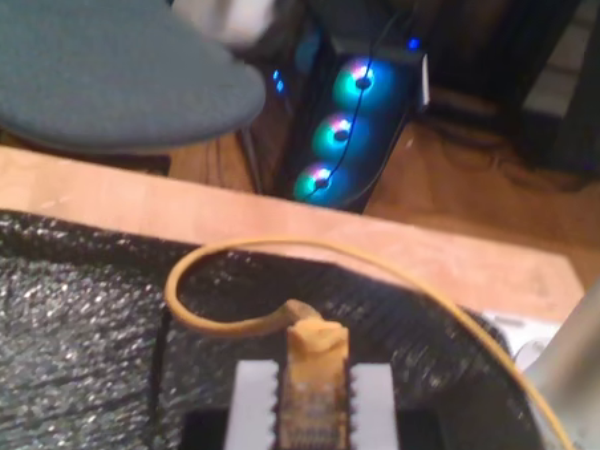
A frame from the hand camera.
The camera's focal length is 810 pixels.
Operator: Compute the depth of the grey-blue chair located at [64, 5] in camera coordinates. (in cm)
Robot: Looking through the camera, the grey-blue chair located at [64, 5] is about 144.8cm away.
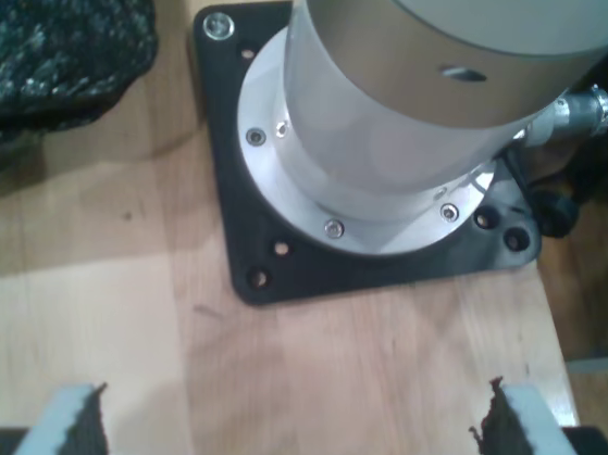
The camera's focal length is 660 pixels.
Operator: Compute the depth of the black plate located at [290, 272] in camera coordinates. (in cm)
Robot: Looking through the camera, the black plate located at [290, 272] is about 29.0cm away.
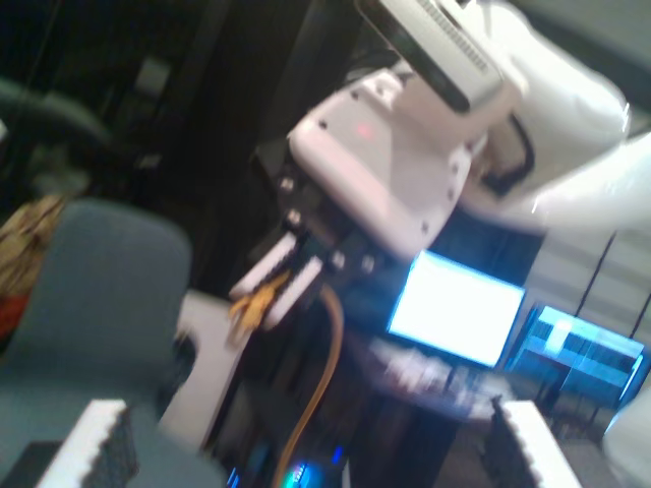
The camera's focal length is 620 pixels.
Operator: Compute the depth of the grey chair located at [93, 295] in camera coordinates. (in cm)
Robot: Looking through the camera, the grey chair located at [93, 295] is about 153.9cm away.
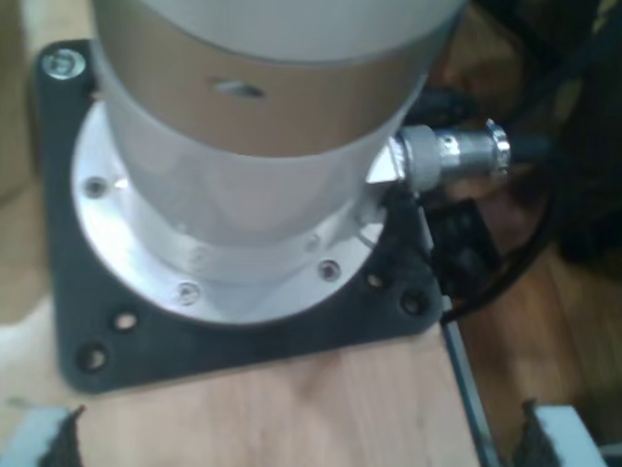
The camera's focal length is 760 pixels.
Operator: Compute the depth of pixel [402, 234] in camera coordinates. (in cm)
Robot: Looking through the camera, pixel [402, 234] is about 29.7cm away.
